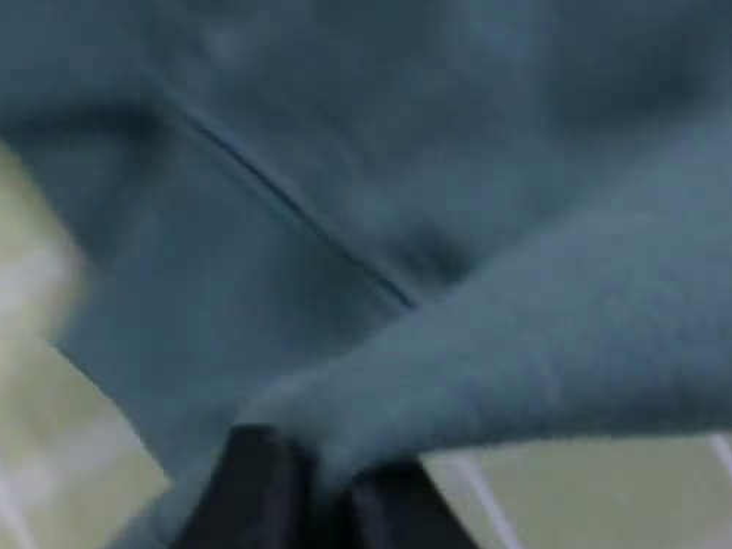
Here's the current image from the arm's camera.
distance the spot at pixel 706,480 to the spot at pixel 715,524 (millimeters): 9
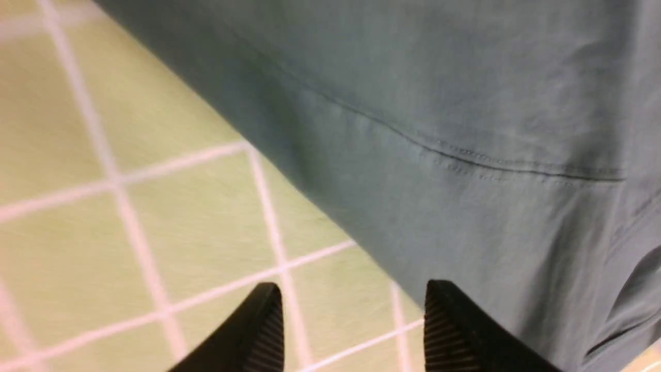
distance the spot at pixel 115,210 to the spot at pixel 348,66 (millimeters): 83
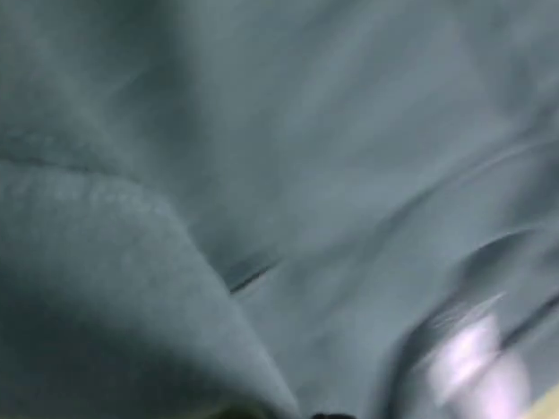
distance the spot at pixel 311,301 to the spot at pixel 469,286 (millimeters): 62
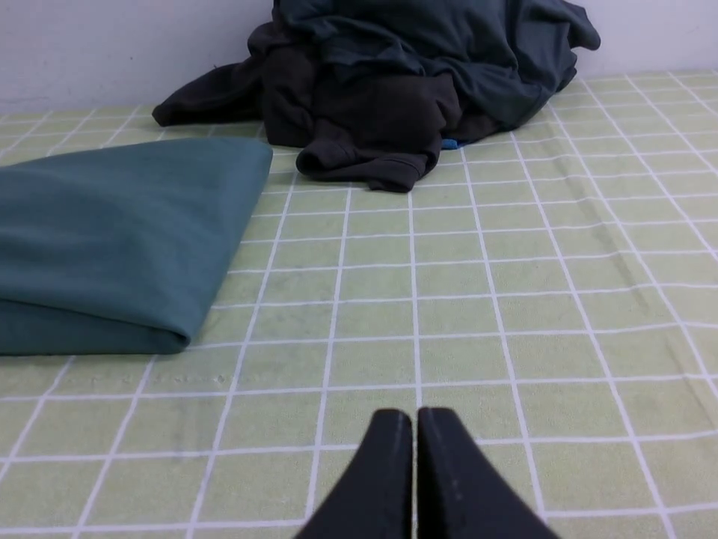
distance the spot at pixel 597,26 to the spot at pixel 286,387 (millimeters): 575
